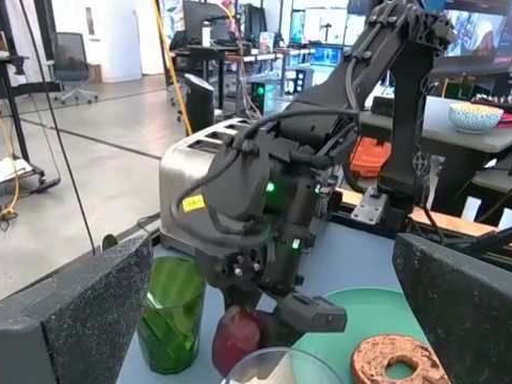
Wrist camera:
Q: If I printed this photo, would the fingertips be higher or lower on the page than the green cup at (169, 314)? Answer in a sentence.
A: In the photo, the fingertips appear higher than the green cup at (169, 314).
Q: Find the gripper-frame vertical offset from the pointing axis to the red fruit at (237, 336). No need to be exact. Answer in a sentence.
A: I'd say 20 centimetres down.
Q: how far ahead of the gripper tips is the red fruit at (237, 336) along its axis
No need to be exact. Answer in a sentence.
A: It's 18 centimetres.
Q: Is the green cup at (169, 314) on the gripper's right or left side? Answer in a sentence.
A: It's left for the green cup at (169, 314).
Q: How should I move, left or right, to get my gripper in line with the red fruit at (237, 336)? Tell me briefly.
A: The red fruit at (237, 336)? left.
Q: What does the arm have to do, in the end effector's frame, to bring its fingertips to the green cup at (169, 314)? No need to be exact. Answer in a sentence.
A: You'd move 9 centimetres left, 19 centimetres down and 20 centimetres forward.
